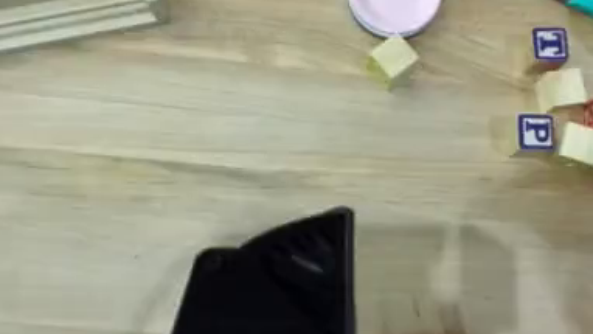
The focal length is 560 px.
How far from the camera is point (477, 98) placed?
1.599 feet

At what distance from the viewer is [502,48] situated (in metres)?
0.497

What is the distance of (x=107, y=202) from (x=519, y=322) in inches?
13.77

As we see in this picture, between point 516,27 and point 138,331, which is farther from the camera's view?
point 516,27

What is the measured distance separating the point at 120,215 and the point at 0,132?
0.122 meters

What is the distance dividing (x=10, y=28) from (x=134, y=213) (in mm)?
190

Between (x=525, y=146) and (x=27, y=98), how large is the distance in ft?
1.362

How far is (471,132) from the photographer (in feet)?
1.575

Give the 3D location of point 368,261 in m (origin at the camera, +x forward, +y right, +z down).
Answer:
(0.458, 0.060, 0.078)

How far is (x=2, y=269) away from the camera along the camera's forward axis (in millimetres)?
469

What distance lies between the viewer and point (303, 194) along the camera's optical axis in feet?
1.553

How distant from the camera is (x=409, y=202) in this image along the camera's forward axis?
0.468 meters

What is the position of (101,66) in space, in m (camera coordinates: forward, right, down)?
(0.507, -0.164, -0.085)

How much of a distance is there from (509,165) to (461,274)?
0.104 m

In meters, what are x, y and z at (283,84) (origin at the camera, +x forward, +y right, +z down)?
(0.497, -0.010, -0.071)

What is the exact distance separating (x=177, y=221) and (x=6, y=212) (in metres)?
0.135

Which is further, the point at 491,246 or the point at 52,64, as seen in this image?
the point at 52,64

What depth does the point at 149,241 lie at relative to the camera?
1.540ft

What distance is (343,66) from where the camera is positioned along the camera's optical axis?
499 millimetres

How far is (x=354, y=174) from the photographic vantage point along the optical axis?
0.475 m
